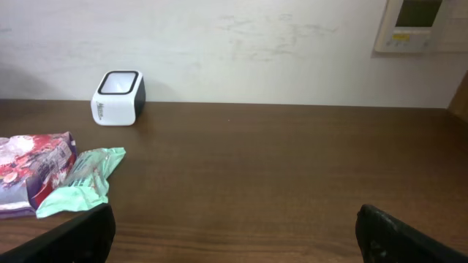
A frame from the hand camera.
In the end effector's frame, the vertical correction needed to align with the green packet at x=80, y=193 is 12.4 cm down.
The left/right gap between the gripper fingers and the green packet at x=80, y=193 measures 19.1 cm left.
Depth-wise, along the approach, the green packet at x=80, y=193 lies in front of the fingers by 16.2 cm.
